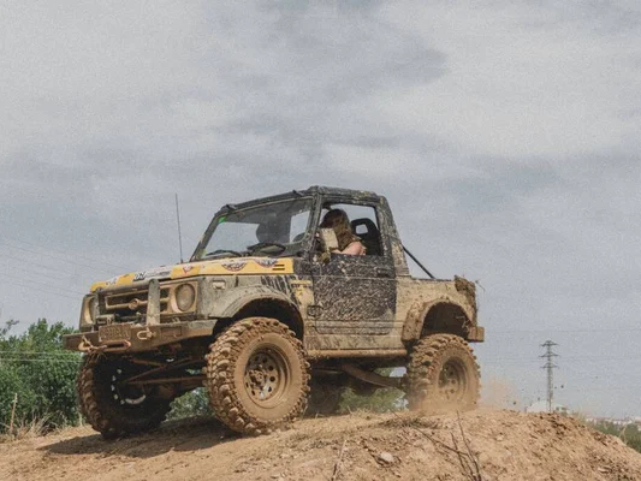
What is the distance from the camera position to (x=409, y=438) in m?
8.21

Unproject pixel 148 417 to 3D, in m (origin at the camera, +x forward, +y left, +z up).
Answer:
(10.76, 2.11, -2.18)

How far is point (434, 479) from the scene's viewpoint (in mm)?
7757

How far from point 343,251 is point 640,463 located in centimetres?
410

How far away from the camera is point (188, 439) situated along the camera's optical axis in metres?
9.54

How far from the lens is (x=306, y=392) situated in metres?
9.12

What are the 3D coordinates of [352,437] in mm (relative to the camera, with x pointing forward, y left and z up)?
(8107, -299, -1811)

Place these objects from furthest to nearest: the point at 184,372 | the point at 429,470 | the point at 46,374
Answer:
the point at 46,374, the point at 184,372, the point at 429,470

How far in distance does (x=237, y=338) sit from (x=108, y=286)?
1977 mm

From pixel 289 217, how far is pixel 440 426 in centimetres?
317

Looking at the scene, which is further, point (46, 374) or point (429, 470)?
point (46, 374)

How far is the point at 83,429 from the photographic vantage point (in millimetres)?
12803

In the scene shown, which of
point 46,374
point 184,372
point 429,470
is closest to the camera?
point 429,470

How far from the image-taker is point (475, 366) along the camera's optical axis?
453 inches

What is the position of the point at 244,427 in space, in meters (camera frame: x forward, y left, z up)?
(8.57, 0.74, -1.82)

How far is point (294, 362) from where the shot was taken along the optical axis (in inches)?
356

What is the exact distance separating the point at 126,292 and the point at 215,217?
2.37 m

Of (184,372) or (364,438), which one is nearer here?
(364,438)

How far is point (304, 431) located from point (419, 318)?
2601 millimetres

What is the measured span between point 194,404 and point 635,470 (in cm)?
3867

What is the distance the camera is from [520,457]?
28.2 ft

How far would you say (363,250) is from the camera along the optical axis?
10751 mm

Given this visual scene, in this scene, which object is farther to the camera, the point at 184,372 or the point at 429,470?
the point at 184,372
